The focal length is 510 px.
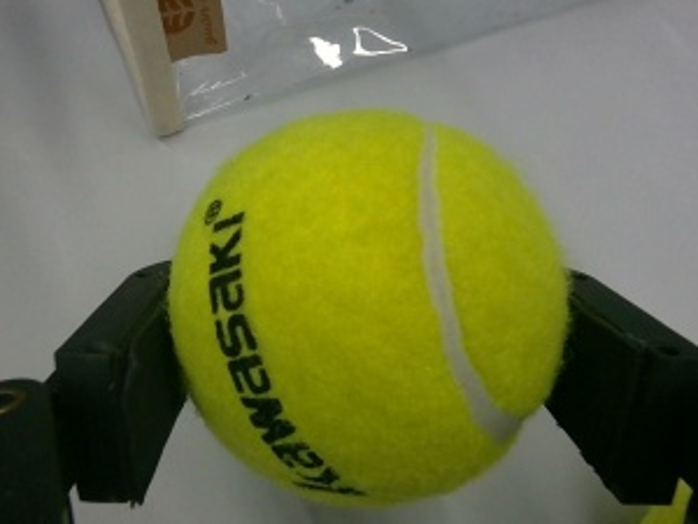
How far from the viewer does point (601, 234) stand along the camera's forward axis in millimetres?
174

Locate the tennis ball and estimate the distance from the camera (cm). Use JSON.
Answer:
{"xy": [368, 303], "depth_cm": 5.8}

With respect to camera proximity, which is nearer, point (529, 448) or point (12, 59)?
point (529, 448)

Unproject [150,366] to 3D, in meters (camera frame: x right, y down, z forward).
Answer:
(-0.029, 0.015, 0.072)

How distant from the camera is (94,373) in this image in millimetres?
63

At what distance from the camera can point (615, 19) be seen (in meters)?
0.21

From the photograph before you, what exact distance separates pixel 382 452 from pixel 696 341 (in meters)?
0.14

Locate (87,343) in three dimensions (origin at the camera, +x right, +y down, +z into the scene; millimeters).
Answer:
(-35, 11, 65)

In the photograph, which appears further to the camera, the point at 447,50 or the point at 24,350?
the point at 447,50

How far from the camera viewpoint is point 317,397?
6.1 centimetres

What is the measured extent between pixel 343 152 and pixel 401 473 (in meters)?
0.04

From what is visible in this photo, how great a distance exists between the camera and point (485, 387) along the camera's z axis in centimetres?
6.1

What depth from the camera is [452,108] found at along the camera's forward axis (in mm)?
187

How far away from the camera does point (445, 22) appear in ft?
0.66

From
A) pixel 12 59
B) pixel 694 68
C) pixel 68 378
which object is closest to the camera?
pixel 68 378

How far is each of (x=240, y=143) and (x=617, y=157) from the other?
133 mm

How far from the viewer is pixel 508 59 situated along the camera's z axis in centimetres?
19.7

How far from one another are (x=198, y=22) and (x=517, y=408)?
0.437 feet
